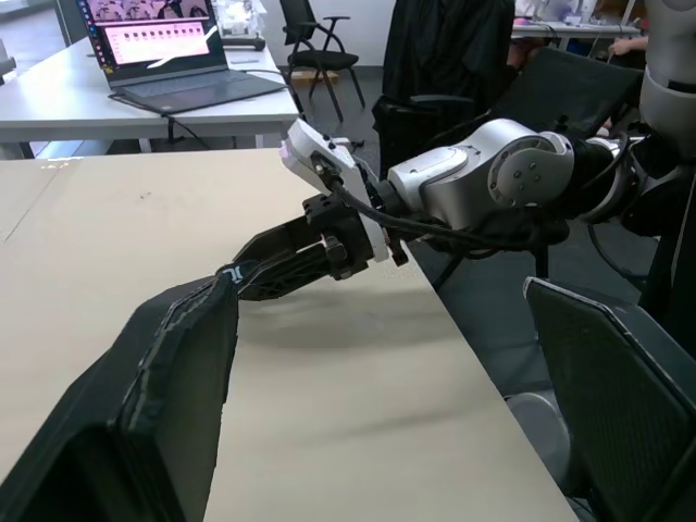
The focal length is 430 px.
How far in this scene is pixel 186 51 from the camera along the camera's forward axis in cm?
105.6

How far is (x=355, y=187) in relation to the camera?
291 millimetres

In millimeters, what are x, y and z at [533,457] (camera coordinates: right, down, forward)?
(111, 117, 253)

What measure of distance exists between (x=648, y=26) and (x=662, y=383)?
11.54 inches

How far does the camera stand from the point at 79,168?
1.867ft

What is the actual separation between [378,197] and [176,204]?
0.286m

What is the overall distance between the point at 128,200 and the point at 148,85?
0.642 metres

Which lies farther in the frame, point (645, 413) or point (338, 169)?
point (338, 169)

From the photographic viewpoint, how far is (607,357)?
7.1 centimetres

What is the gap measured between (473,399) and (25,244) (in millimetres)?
431

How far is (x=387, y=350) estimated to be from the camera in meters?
0.314

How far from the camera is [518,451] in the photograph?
10.02 inches

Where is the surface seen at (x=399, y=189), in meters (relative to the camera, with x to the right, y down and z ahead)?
(0.039, -0.052, 0.315)

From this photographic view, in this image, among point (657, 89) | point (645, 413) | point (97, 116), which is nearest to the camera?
point (645, 413)

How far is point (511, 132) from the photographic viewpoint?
296 millimetres

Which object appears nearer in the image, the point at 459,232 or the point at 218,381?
the point at 218,381

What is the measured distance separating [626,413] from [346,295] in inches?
11.78

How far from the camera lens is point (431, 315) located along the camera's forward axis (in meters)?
0.348

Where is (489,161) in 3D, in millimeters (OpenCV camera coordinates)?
(98, -68, 292)

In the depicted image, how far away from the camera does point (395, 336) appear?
1.072 ft

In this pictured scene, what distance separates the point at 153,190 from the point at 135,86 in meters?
0.619

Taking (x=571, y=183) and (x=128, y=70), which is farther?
(x=128, y=70)

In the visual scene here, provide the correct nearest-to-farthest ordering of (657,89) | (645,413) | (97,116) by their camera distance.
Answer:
(645,413)
(657,89)
(97,116)
